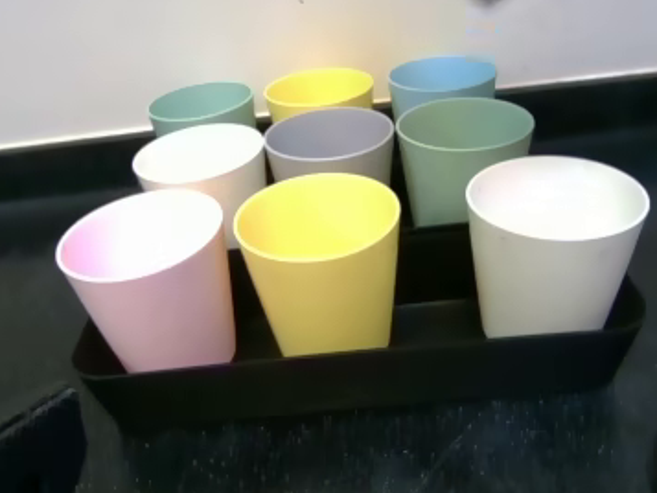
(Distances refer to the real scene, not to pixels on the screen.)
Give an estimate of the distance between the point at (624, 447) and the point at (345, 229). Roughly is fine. About 162 mm.
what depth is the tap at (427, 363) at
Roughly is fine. I can't find the tap in this picture.
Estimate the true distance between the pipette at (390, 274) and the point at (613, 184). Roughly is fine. The camera can't see the pipette from here.
